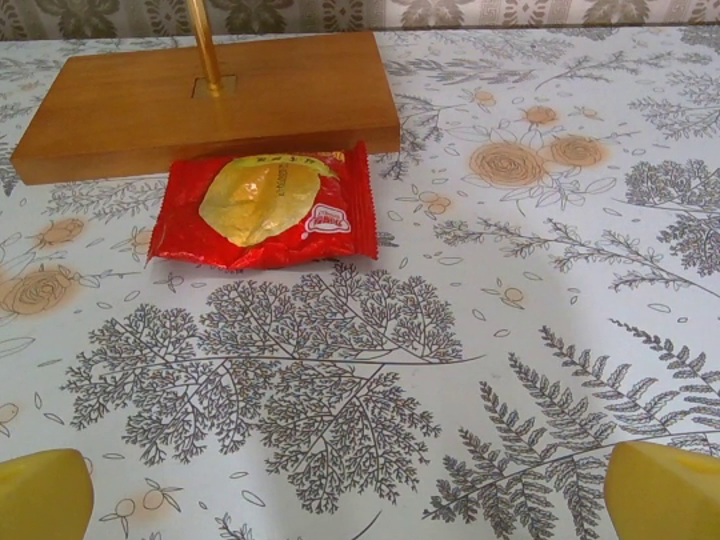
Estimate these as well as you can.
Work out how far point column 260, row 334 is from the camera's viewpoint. Point column 260, row 334 sits about 21.3 cm away.
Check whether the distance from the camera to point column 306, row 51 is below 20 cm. No
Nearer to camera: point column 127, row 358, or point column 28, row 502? Pretty sure it's point column 28, row 502.
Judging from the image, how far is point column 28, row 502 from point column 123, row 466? Approximately 11.1 cm.
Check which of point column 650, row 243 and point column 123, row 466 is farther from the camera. That's point column 650, row 243.
